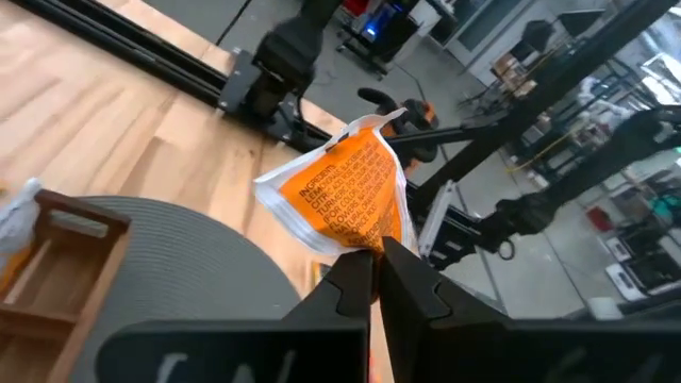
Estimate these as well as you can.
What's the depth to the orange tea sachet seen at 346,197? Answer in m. 0.100 m
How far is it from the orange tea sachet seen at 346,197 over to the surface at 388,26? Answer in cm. 390.1 cm
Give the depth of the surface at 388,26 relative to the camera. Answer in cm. 355.5 cm
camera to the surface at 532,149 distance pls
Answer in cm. 501.2 cm
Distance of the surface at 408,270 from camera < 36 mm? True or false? false
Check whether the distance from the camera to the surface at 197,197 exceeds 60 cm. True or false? false
